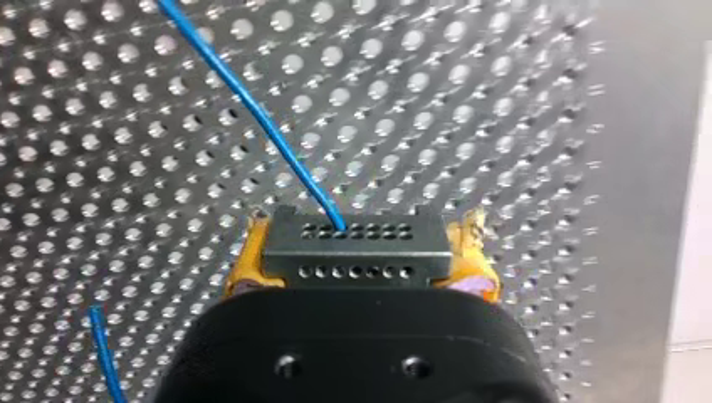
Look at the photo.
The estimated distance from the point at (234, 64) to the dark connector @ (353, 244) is 6.7 inches.
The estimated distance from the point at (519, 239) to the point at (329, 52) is 5.8 inches.
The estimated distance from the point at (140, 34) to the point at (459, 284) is 8.4 inches.
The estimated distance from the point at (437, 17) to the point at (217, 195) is 6.1 inches.
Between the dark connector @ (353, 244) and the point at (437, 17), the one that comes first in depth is the dark connector @ (353, 244).
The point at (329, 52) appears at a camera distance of 9.7 inches.
